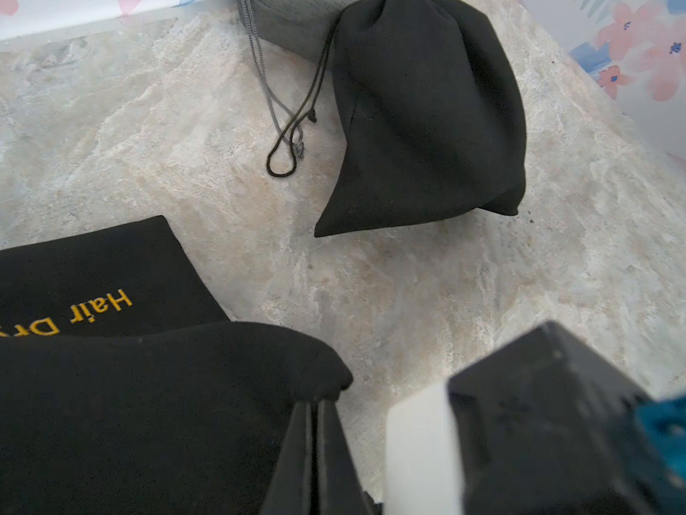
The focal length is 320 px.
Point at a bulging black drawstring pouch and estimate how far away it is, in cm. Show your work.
Location: (424, 81)
Opposite edges: (338, 111), (524, 114)
Apparent size = sqrt((524 - 338)^2 + (114 - 111)^2) = 186 px
Physical size: about 14.6 cm
Distance from the camera = focal length * physical size / apparent size = 320 * 14.6 / 186 = 25.1 cm
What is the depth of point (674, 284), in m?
0.356
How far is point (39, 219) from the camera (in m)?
0.263
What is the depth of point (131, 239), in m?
0.262
